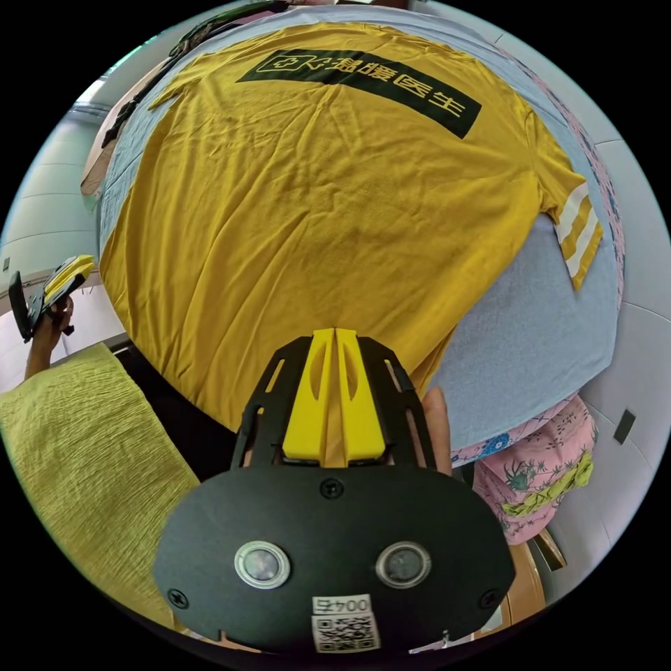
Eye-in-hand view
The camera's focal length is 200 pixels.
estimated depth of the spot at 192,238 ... 17.4 cm.
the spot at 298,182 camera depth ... 15.5 cm.
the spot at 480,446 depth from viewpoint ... 24.3 cm.
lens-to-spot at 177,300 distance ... 19.4 cm.
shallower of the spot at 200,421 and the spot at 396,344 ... The spot at 396,344.
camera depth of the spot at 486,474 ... 74.2 cm.
